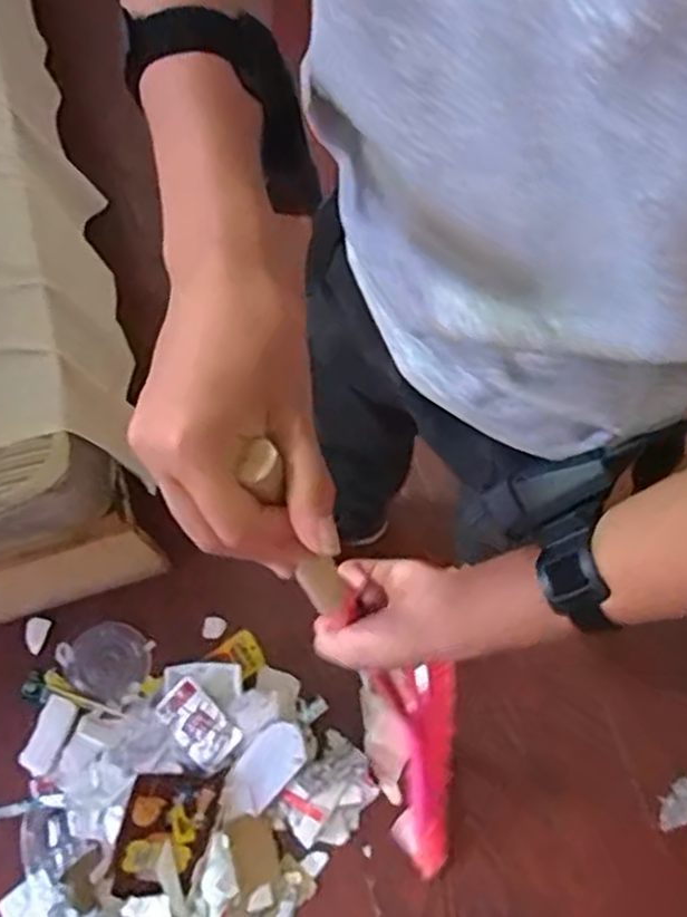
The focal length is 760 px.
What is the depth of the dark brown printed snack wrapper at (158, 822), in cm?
112.5
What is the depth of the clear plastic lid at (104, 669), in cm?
126.0
